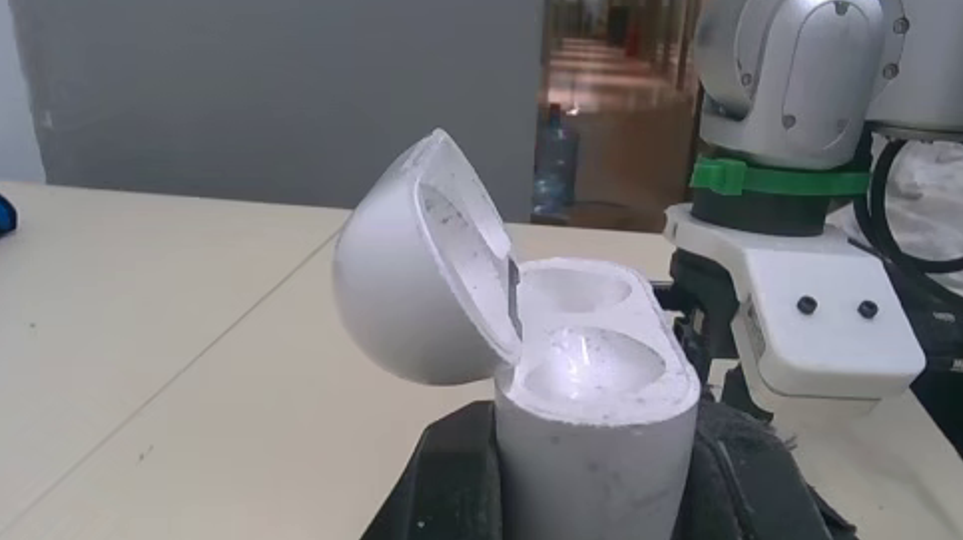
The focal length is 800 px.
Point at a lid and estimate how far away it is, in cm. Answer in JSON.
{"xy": [423, 266], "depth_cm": 7.4}
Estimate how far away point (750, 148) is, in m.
0.249
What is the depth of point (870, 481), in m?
0.280
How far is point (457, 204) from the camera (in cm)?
8.6
